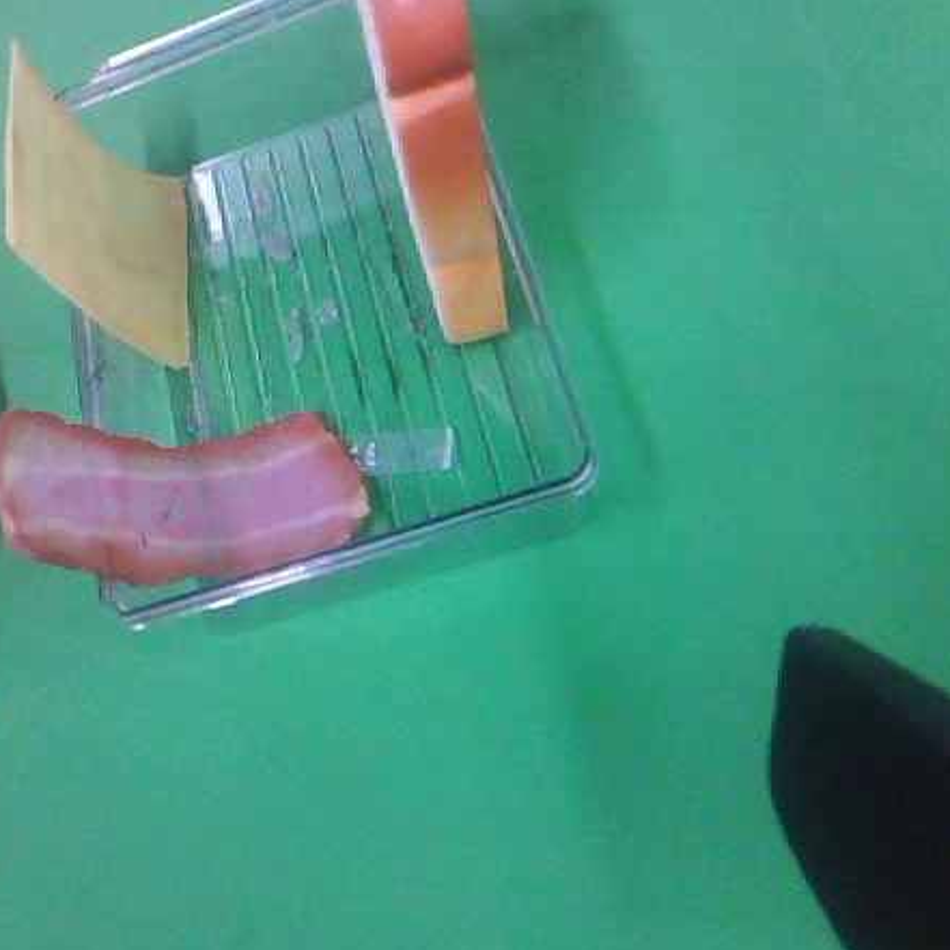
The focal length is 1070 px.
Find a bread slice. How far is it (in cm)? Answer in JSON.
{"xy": [412, 5], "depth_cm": 23.0}
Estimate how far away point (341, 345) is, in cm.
34.7
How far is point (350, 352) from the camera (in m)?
0.34
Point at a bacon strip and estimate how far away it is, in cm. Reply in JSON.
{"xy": [121, 507], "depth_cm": 29.4}
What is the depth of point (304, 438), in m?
0.33
